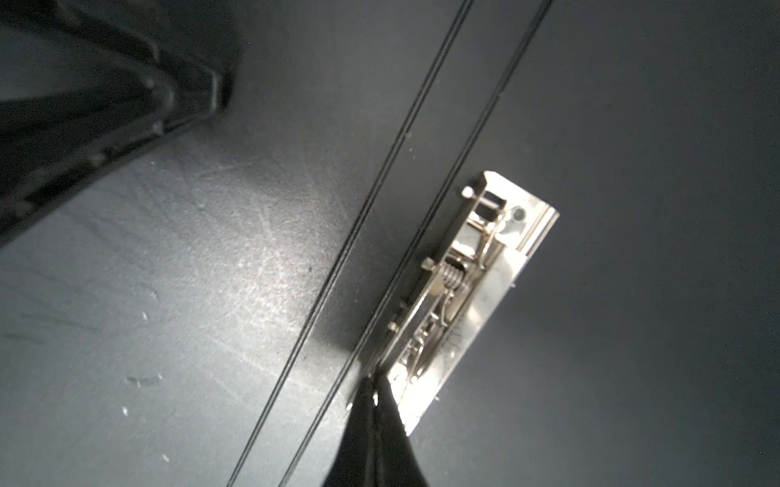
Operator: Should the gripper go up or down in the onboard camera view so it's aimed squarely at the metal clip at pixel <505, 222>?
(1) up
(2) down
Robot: 1
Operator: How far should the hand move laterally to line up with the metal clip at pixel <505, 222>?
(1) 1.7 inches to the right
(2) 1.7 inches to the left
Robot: 1
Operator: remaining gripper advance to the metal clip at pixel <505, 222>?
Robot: 0.8 inches
